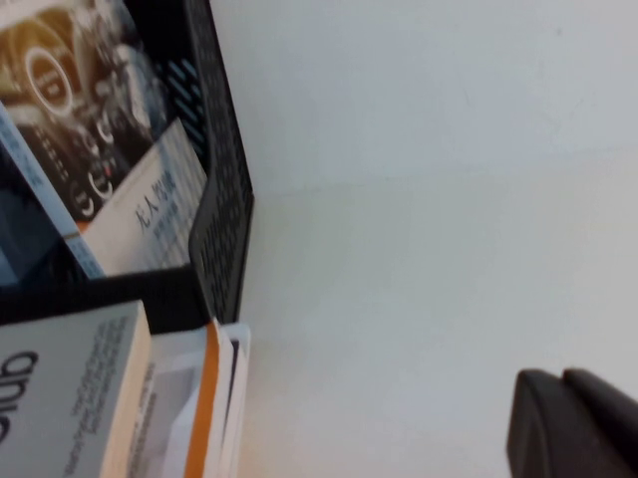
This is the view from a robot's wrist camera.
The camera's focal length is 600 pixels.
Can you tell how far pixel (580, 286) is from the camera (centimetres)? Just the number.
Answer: 42.7
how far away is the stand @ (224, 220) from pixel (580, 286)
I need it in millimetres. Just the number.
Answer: 264
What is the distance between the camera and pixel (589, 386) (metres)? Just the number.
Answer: 0.104
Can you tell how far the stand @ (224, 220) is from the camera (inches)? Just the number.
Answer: 18.3
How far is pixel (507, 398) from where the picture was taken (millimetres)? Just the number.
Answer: 354
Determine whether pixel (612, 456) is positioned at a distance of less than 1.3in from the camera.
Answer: no
